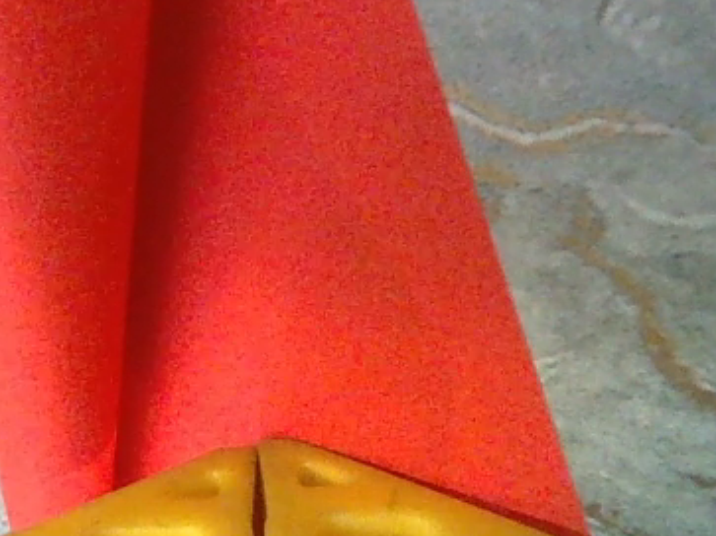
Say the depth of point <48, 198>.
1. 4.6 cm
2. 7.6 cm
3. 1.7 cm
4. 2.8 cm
2
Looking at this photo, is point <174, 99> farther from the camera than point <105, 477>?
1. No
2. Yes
1
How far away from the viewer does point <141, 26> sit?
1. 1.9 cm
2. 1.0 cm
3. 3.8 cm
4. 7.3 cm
4
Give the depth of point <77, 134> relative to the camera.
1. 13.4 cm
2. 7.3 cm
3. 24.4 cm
2
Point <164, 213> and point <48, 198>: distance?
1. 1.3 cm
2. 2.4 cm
1
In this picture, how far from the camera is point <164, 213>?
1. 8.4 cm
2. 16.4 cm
1
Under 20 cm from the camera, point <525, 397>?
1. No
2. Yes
2
